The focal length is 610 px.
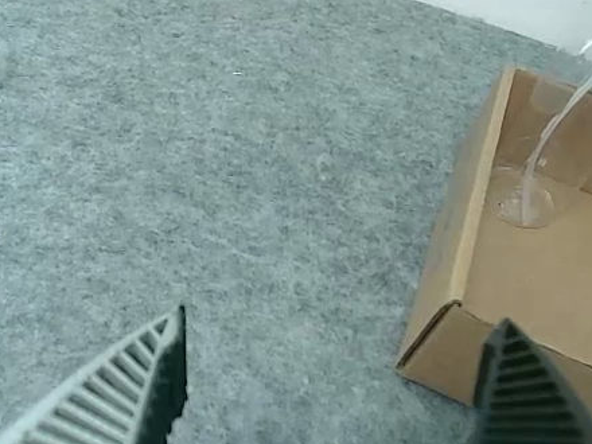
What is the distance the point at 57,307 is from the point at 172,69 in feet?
0.625

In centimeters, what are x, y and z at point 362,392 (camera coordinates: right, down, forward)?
(2.8, 7.2, 26.0)

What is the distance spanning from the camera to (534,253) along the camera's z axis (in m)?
0.337

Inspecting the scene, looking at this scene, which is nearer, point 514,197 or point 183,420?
point 183,420

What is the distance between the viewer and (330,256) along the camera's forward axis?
0.308 metres

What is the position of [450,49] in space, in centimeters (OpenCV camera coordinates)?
(11.9, -13.4, 48.4)

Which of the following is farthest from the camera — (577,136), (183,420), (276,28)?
(276,28)

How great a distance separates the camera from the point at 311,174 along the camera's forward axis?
0.348m

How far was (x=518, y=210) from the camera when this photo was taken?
35.0cm

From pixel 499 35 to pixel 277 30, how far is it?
19.8cm

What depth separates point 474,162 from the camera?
30.4cm

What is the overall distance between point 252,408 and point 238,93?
8.39 inches

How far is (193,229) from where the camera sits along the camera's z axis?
0.992 feet

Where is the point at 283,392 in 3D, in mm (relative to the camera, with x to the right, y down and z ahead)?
(-5, 71, 252)

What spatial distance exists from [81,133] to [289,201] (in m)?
0.123

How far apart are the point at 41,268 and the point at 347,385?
0.147m

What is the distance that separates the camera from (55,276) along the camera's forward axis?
26.8 cm

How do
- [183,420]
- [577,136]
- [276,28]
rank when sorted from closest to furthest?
[183,420], [577,136], [276,28]

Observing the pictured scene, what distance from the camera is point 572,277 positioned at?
33.3 cm

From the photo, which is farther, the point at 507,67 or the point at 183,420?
the point at 507,67

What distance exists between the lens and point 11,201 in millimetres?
292

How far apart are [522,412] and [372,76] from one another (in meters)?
0.362

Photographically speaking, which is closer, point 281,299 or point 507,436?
point 507,436
